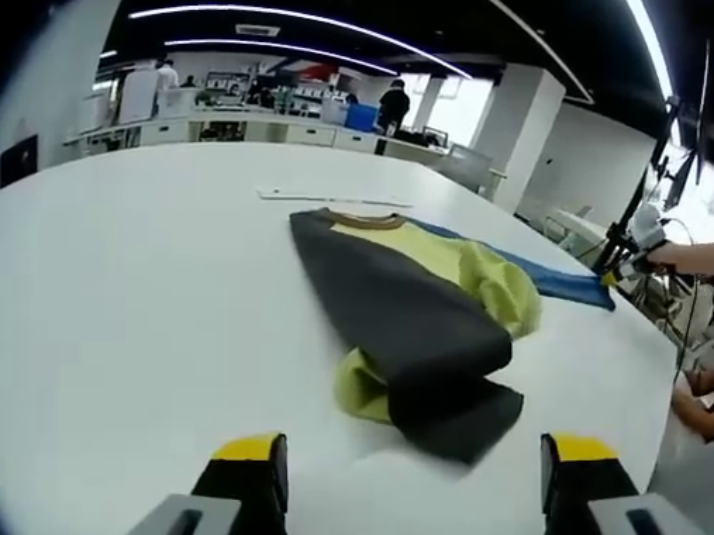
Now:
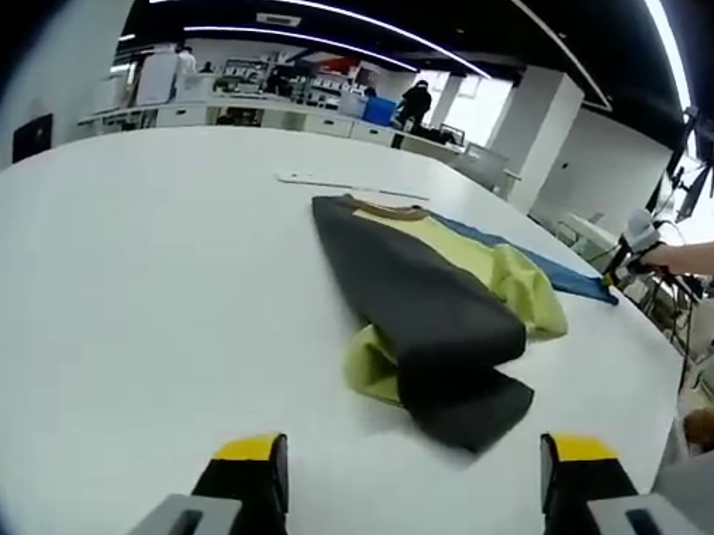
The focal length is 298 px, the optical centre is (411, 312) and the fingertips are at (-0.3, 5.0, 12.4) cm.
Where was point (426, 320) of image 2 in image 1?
[411, 338]
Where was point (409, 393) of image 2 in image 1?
[399, 411]
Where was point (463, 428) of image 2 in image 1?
[456, 440]
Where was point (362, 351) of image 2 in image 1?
[351, 374]
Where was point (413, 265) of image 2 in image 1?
[394, 279]
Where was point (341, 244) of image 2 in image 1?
[321, 261]
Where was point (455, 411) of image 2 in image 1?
[447, 425]
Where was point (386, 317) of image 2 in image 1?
[372, 337]
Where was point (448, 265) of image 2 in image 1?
[430, 275]
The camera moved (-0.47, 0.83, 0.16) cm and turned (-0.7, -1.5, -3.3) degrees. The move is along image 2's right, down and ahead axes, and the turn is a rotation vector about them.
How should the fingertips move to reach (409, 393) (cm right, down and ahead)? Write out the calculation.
Match in image 1: (399, 411)
Lens distortion: too large to triangulate
Estimated depth ≈ 16.2 cm
Right of the camera = (x − centre x) × depth ÷ focal length = (409 − 411) × 16.2 ÷ 298 = -0.1 cm
Down from the camera = (y − centre y) × depth ÷ focal length = (393 − 312) × 16.2 ÷ 298 = 4.4 cm
From the fingertips = (right, down, depth) − fingertips = (-0.1, 4.4, 16.2) − (-0.3, 5.0, 12.4) = (0.2, -0.6, 3.8) cm
Between the fingers? no
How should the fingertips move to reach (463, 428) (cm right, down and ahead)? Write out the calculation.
Match in image 1: (456, 440)
Lens distortion: too large to triangulate
Estimated depth ≈ 16.7 cm
Right of the camera ≈ 3.1 cm
Down from the camera ≈ 6.9 cm
From the fingertips = (right, down, depth) − fingertips = (3.1, 6.9, 16.7) − (-0.3, 5.0, 12.4) = (3.4, 1.9, 4.3) cm
Between the fingers? no
